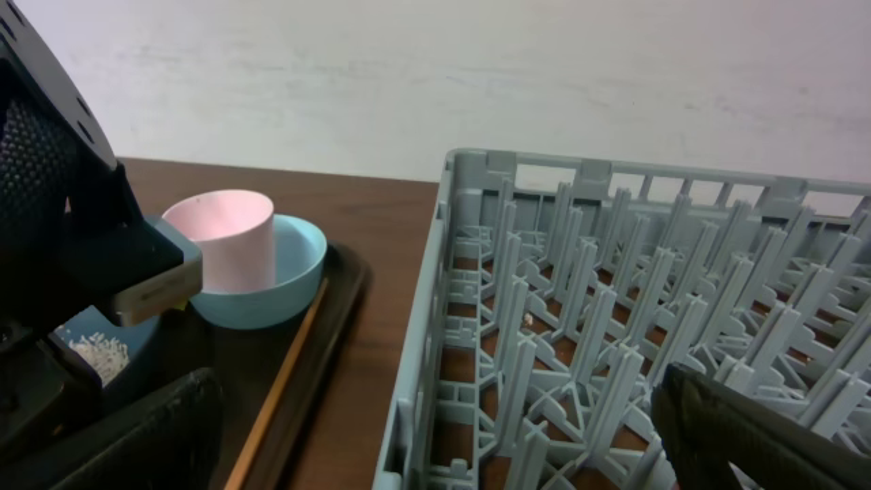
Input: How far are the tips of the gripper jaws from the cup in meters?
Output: Around 0.308 m.
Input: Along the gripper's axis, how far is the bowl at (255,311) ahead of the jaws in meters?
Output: Around 0.204 m.
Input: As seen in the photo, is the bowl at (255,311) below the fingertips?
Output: No.
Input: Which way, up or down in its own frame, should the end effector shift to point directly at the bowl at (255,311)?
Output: Down.
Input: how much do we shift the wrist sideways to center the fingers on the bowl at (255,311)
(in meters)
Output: Left: 0.132 m.
